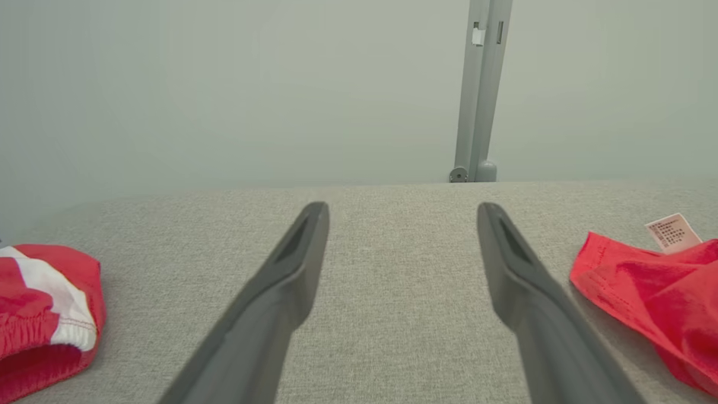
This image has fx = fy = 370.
distance from camera to point (x=678, y=350): 18.7 cm.
point (x=269, y=77) camera range: 63.8 cm.
depth reading for point (x=703, y=81): 62.5 cm.
distance from point (x=697, y=326) to point (x=678, y=350): 2.2 cm.
lens-to-point (x=537, y=282) distance: 7.6 cm.
point (x=697, y=326) distance from viewpoint: 19.3 cm.
point (x=582, y=384) z-depth: 5.8 cm.
